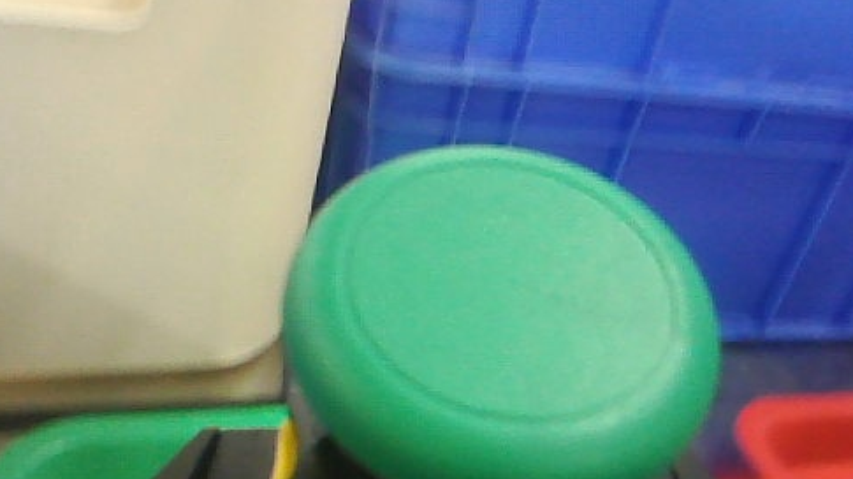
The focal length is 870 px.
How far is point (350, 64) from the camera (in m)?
0.392
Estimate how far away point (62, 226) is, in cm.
34.6
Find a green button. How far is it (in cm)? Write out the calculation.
Pixel: (500, 330)
Opposite edges: (285, 332), (714, 332)
Span in the image = 714 - 285 = 429 px
Actual span ≈ 3.9 cm
Distance = focal length * actual span / span in the image = 870 * 3.9 / 429 = 7.9 cm
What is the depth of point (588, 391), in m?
0.073
